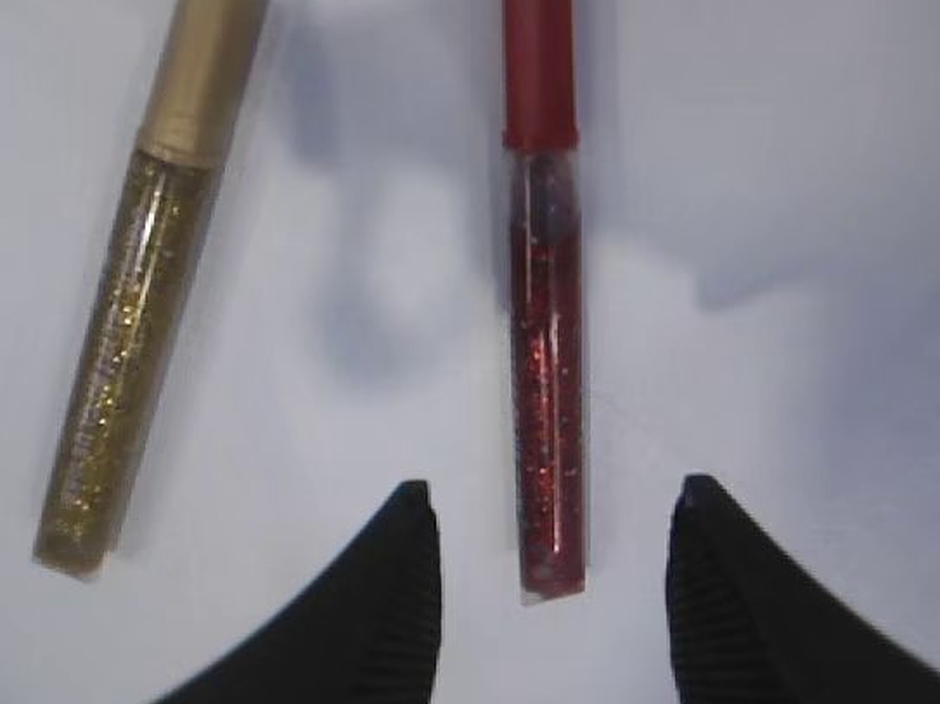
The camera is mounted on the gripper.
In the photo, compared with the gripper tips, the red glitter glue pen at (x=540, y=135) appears higher.
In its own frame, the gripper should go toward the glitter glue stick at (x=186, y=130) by 63 mm to the left and 42 mm up.
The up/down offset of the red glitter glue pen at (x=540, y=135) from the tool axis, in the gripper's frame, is 42 mm up.
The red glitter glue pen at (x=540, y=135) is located 66 mm from the end effector's fingertips.
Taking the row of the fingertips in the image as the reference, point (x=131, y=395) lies above it.
